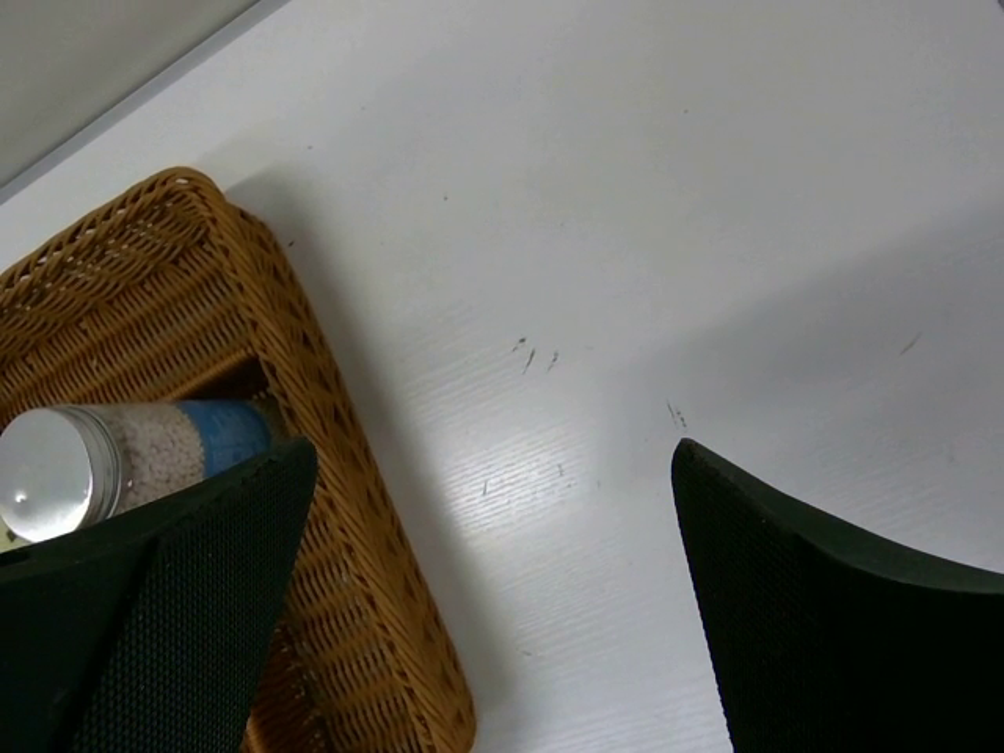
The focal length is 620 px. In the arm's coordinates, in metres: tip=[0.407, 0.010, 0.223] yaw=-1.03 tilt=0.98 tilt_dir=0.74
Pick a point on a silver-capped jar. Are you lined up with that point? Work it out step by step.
Silver-capped jar: at (79, 463)
Spot straight below the gripper: (613, 434)
Offset right in the picture ~ -0.190 m
Offset up in the picture ~ -0.010 m
Picture right, in the arm's axes = (cos(yaw), sin(yaw)) = (cos(-1.03), sin(-1.03)) = (0.515, -0.857)
Picture up, in the arm's axes = (-sin(yaw), cos(yaw)) = (0.857, 0.515)
Move = offset right * picture right + offset up * picture up = -0.190 * (0.515, -0.857) + (-0.010) * (0.857, 0.515) = (-0.106, 0.158) m
Target = tip + move = (0.407, 0.010) + (-0.106, 0.158) = (0.301, 0.168) m
Distance to move = sqrt((-0.106)**2 + 0.158**2) = 0.190 m
Lined up (within 0.02 m)? 0.190 >= 0.02, so no
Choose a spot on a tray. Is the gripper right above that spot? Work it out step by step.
Tray: at (168, 297)
Spot straight below the gripper: (613, 434)
Offset right in the picture ~ -0.300 m
Offset up in the picture ~ 0.093 m
Picture right, in the arm's axes = (cos(yaw), sin(yaw)) = (cos(-1.03), sin(-1.03)) = (0.515, -0.857)
Picture up, in the arm's axes = (-sin(yaw), cos(yaw)) = (0.857, 0.515)
Move = offset right * picture right + offset up * picture up = -0.300 * (0.515, -0.857) + 0.093 * (0.857, 0.515) = (-0.075, 0.305) m
Target = tip + move = (0.407, 0.010) + (-0.075, 0.305) = (0.332, 0.315) m
Distance to move = sqrt((-0.075)**2 + 0.305**2) = 0.314 m
Lined up (within 0.02 m)? 0.314 >= 0.02, so no
